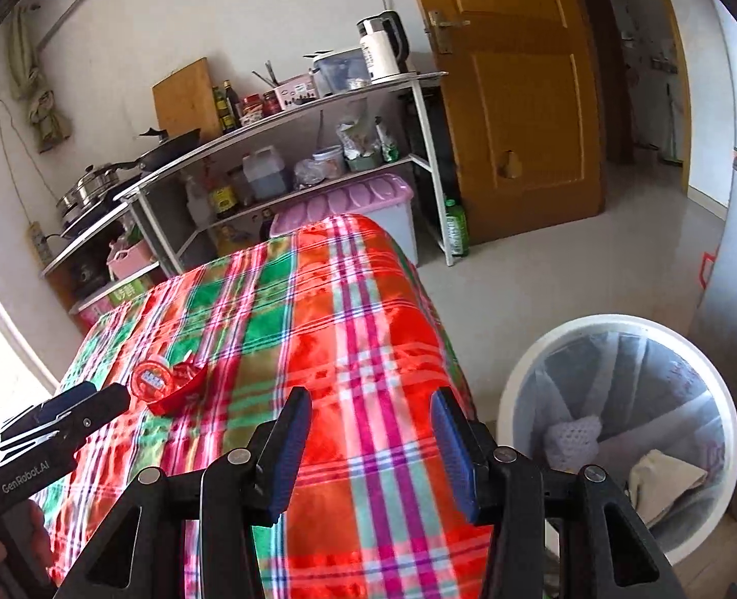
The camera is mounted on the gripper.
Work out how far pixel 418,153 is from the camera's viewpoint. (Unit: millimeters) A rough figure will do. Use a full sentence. The camera is separated from pixel 418,153 by 1162 mm.
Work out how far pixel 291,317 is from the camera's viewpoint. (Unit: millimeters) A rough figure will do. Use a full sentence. The camera is separated from pixel 291,317 by 292 mm.
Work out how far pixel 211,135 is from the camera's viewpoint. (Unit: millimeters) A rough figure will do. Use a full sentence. The camera is separated from pixel 211,135 by 1054 mm.
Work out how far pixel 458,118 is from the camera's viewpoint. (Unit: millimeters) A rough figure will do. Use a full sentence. The camera is separated from pixel 458,118 by 966 mm.
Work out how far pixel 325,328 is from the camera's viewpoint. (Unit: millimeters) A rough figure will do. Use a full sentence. The camera is separated from pixel 325,328 by 266 mm.
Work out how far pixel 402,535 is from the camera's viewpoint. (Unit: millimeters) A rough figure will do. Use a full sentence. The camera is separated from pixel 402,535 by 123 mm.
